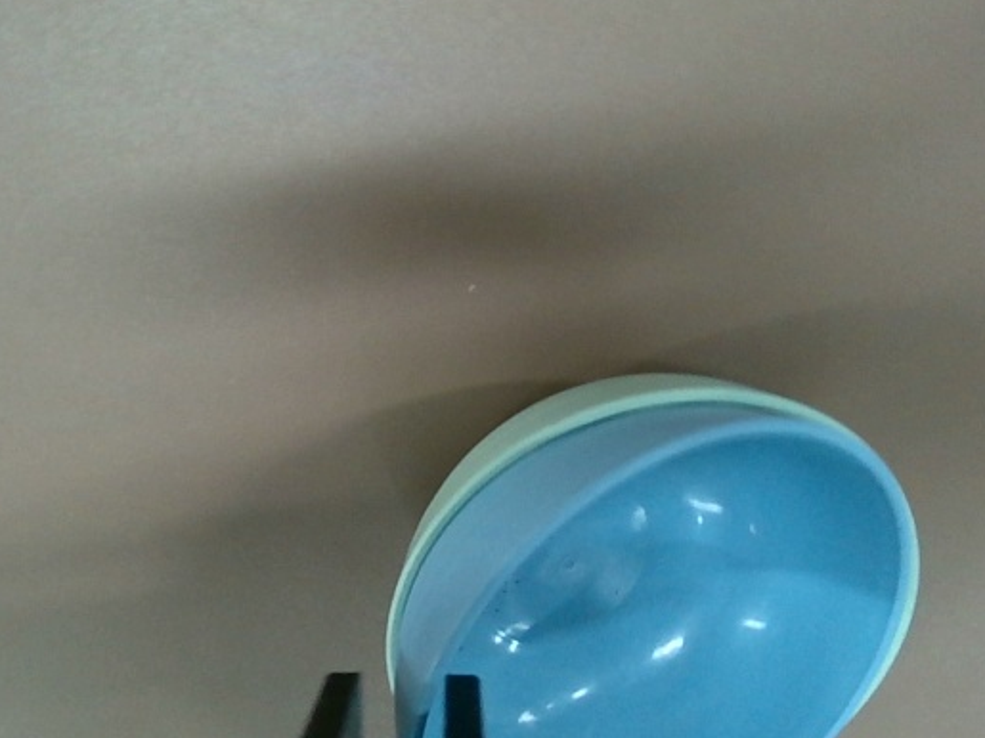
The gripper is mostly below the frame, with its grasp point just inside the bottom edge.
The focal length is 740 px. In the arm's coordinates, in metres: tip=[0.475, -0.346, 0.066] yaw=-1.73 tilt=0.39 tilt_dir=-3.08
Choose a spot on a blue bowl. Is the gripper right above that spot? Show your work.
Blue bowl: pixel (674, 580)
Going straight down, the gripper lands at: (401, 720)
Gap right in the image ≈ 0.079 m
Gap up in the image ≈ -0.002 m
Image right, in the arm's axes = (cos(yaw), sin(yaw)) = (cos(-1.73), sin(-1.73)) = (-0.159, -0.987)
Image up, in the arm's axes = (-sin(yaw), cos(yaw)) = (0.987, -0.159)
Move = gap right · image right + gap up · image up = 0.079 · (-0.159, -0.987) + (-0.002) · (0.987, -0.159) = (-0.015, -0.078) m
New position = tip + move = (0.475, -0.346) + (-0.015, -0.078) = (0.460, -0.424) m
Distance to move = √((-0.015)² + (-0.078)²) = 0.079 m
Lined up (within 0.02 m)? 0.079 ≥ 0.02, so no
